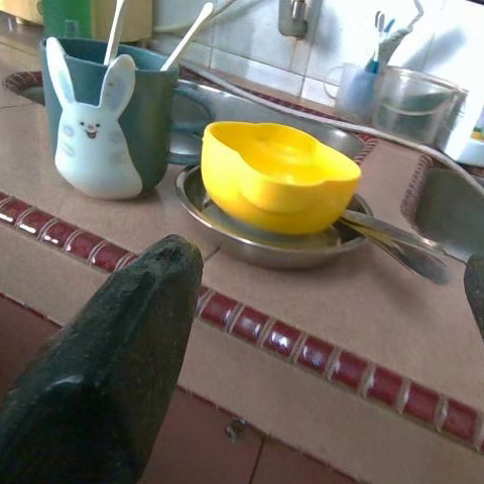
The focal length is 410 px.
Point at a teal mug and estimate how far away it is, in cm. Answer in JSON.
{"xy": [144, 121], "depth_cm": 26.2}
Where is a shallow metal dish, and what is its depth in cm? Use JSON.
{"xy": [265, 249], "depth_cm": 24.3}
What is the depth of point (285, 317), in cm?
22.7
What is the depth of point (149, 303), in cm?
6.9
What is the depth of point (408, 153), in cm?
58.0
